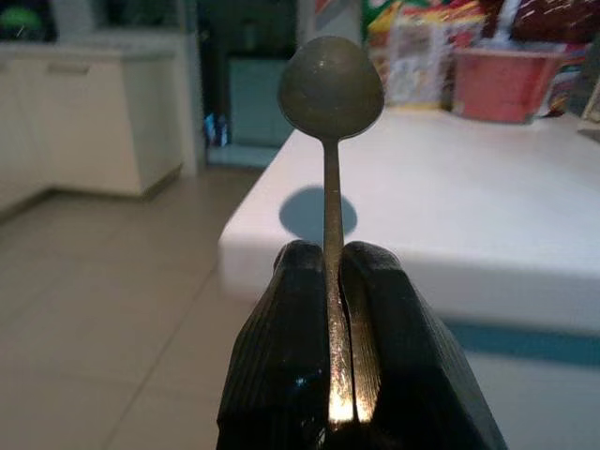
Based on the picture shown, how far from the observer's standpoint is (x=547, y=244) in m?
0.209

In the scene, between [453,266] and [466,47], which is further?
[466,47]

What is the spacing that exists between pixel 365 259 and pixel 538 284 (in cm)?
15.2

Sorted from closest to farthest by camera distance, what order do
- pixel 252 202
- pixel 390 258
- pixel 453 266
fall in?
pixel 390 258 < pixel 453 266 < pixel 252 202

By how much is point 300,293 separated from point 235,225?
143 millimetres

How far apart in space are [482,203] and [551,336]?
0.293 feet

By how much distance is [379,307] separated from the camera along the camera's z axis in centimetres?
6.8

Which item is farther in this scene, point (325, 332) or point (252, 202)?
point (252, 202)

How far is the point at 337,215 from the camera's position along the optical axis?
11.6 centimetres

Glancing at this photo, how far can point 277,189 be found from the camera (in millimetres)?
254

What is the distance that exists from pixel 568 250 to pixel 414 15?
464mm

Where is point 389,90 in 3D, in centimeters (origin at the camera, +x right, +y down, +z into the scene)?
(12.7, -20.1, 56.3)

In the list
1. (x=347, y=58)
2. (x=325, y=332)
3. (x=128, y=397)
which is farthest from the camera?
(x=128, y=397)

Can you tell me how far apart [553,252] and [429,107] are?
42.7cm

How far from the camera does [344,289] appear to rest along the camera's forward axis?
3.42 inches

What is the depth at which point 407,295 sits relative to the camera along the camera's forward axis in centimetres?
7.1

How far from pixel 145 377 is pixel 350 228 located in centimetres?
99.8

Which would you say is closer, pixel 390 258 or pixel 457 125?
pixel 390 258

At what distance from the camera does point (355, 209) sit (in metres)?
0.239

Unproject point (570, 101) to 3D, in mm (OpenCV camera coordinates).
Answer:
(393, -183, 556)

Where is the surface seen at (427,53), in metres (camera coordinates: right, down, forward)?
(0.178, -0.247, 0.542)

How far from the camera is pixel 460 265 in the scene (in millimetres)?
193

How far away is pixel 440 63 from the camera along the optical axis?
1.801 ft
